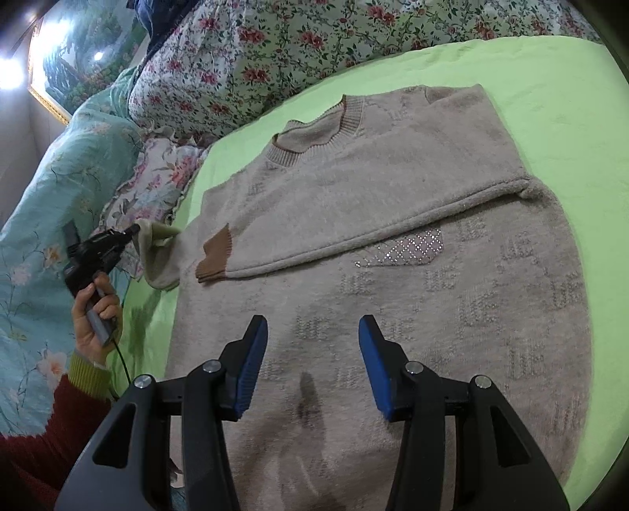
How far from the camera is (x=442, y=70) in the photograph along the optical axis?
233 mm

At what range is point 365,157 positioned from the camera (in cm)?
25.1

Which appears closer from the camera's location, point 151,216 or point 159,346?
point 159,346

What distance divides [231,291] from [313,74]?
16.90 inches

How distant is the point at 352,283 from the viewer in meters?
0.19

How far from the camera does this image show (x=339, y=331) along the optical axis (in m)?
0.18

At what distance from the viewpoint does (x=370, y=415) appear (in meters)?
0.14

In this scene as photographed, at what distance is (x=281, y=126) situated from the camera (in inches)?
15.38

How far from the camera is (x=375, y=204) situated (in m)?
0.22

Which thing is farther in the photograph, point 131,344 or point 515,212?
point 131,344

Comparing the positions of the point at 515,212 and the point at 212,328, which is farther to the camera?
the point at 212,328

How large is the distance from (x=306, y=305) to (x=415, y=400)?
0.14 meters

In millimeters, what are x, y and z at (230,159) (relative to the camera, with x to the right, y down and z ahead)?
(-172, -214, 458)

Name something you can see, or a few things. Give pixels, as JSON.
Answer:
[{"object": "green sheet", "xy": [550, 79]}]

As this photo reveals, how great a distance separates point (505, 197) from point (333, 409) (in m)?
0.21

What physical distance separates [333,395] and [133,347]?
0.47m

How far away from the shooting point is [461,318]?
138 millimetres

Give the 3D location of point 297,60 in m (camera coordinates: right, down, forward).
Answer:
(-0.030, -0.390, 0.353)
